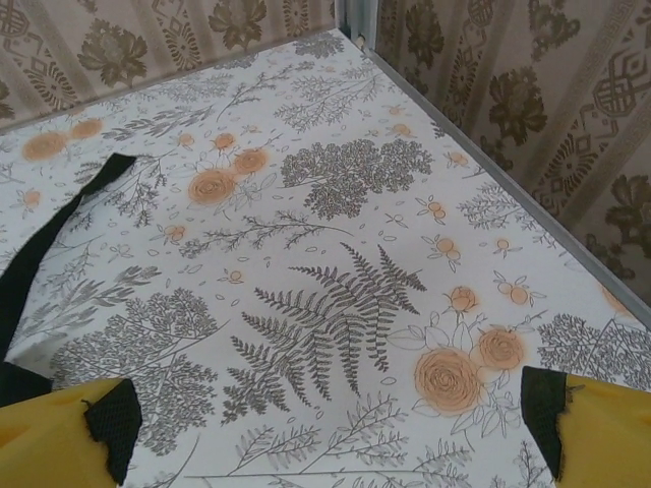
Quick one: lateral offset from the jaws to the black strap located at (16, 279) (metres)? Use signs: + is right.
-0.223
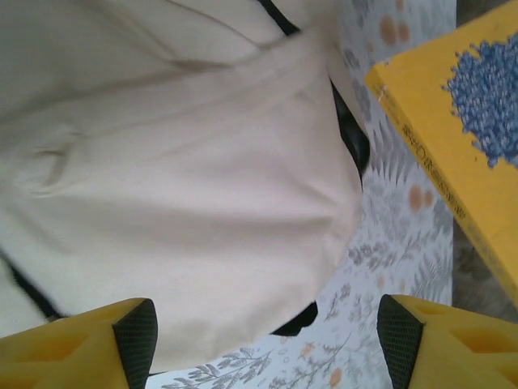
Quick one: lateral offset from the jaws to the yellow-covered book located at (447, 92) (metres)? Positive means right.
+0.100
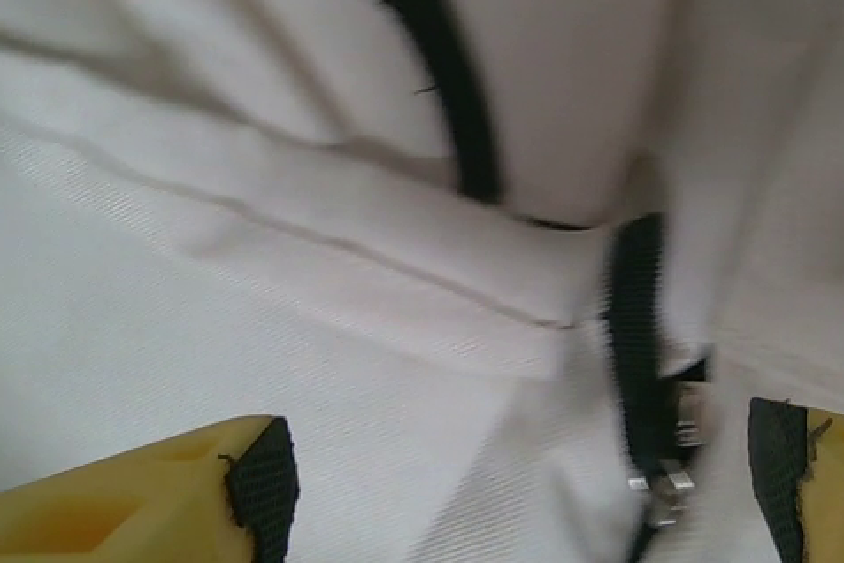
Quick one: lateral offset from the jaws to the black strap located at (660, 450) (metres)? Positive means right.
+0.027
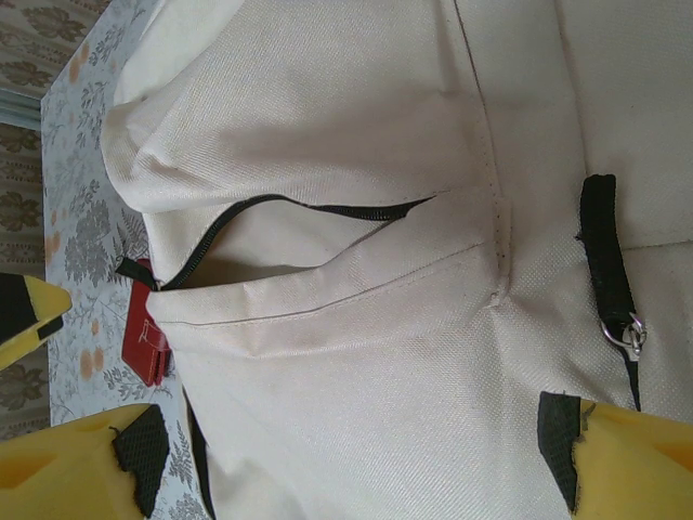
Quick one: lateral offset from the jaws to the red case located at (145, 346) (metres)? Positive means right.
-0.190
